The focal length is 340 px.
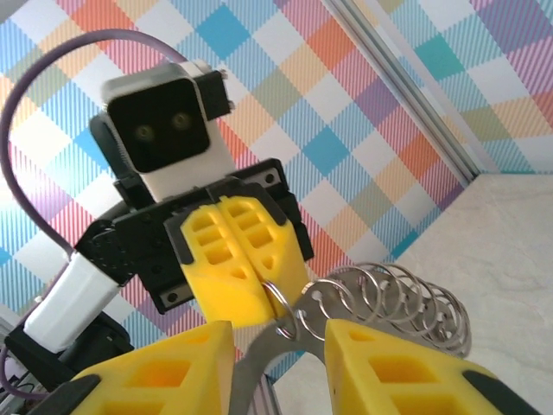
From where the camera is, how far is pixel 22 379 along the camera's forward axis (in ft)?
1.717

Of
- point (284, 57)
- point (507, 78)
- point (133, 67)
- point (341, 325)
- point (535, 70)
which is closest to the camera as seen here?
point (341, 325)

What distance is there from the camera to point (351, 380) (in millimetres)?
64

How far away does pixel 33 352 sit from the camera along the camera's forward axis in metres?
0.381

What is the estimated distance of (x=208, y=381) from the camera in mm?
65

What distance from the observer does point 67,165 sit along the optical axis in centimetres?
70.9

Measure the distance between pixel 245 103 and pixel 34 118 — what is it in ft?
1.430

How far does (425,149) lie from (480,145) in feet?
0.399

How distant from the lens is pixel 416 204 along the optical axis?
2.843 feet

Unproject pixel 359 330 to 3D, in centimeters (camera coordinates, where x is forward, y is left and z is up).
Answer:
(8.1, -2.1, -2.9)

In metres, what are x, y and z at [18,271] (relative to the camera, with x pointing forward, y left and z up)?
(0.713, 0.539, -0.134)

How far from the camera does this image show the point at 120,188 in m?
0.263

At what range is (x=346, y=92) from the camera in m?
0.801

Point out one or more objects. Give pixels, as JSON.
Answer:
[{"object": "keyring", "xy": [406, 297]}]

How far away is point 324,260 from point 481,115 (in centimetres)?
46.7

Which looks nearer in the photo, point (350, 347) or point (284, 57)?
point (350, 347)

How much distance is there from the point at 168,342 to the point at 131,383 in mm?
13

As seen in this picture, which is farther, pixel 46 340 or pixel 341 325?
pixel 46 340
